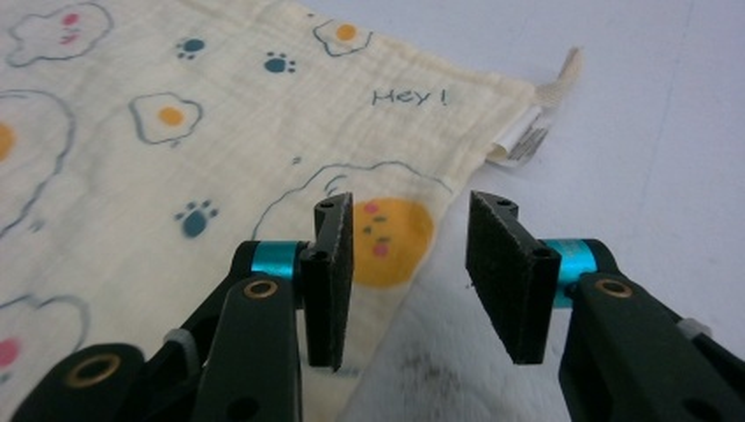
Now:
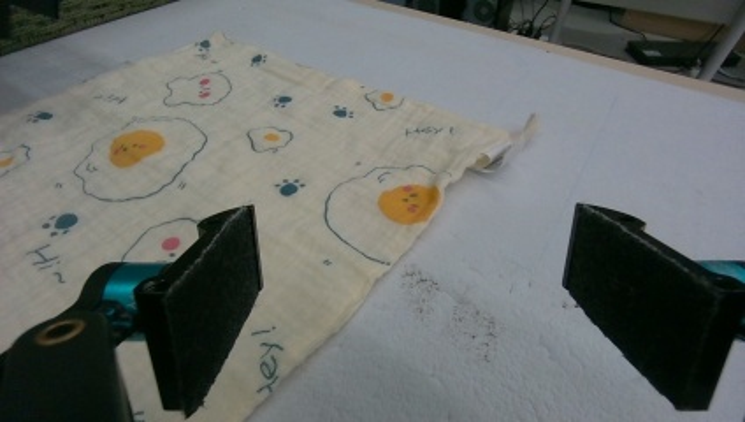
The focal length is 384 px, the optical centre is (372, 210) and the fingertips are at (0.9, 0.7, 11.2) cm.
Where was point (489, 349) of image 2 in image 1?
out of view
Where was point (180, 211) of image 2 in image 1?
[24, 281]
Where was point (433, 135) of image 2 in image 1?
[416, 106]
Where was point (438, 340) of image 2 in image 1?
out of view
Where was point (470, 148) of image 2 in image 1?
[474, 134]
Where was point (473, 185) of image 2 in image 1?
[485, 186]
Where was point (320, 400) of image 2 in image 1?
out of view
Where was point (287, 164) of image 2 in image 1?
[192, 169]
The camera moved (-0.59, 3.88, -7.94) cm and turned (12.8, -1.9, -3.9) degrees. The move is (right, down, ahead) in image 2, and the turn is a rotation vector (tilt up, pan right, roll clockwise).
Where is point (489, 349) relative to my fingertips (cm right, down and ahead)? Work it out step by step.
In image 1: out of view, so can't triangulate
Depth by eye ≈ 15.5 cm
Right of the camera = (x - centre x) × depth / focal length = (489 - 372) × 15.5 / 384 = 4.7 cm
Down from the camera = (y - centre y) × depth / focal length = (349 - 210) × 15.5 / 384 = 5.6 cm
Offset = (right, down, depth) - fingertips = (4.7, 5.6, 15.5) - (0.9, 0.7, 11.2) = (3.8, 4.9, 4.3) cm
Would closing now pinch that exact spot? no
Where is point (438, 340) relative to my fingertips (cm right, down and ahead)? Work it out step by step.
In image 1: out of view, so can't triangulate
Depth by eye ≈ 15.7 cm
Right of the camera = (x - centre x) × depth / focal length = (438 - 372) × 15.7 / 384 = 2.7 cm
Down from the camera = (y - centre y) × depth / focal length = (340 - 210) × 15.7 / 384 = 5.3 cm
Offset = (right, down, depth) - fingertips = (2.7, 5.3, 15.7) - (0.9, 0.7, 11.2) = (1.8, 4.6, 4.5) cm
Would closing now pinch that exact spot? no
